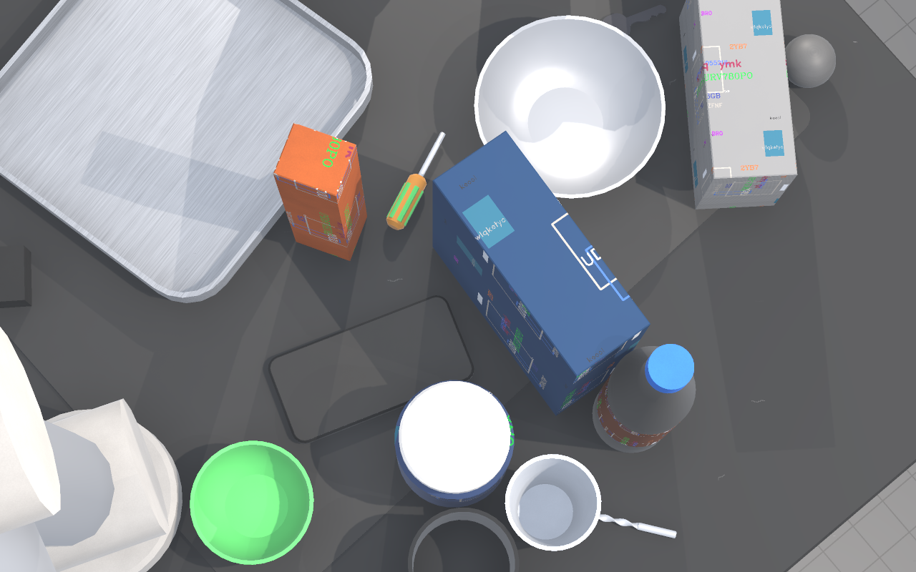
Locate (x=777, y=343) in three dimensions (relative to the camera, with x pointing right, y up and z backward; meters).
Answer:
(0.252, -0.045, -1.341)

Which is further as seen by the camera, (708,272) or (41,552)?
(708,272)

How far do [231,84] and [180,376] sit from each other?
24.0cm

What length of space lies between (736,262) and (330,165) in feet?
1.22

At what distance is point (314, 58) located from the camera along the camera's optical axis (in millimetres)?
1380

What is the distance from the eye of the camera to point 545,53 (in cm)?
136.6

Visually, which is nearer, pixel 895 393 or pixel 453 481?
pixel 453 481

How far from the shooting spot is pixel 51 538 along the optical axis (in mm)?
1080

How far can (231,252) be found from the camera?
134.6cm

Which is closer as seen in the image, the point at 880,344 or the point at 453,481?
the point at 453,481

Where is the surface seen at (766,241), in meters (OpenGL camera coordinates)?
(0.246, 0.036, -1.358)

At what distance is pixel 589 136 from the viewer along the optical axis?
53.89 inches

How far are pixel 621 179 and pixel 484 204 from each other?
0.20 metres

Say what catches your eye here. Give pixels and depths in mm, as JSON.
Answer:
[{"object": "bowl", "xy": [573, 103], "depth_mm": 1374}, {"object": "box", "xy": [737, 102], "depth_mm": 1284}]

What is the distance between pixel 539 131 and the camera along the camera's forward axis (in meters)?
1.37

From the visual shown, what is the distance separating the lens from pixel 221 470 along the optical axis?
1295 millimetres

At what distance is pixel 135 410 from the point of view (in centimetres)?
132.2

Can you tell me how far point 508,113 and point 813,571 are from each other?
2.589 ft
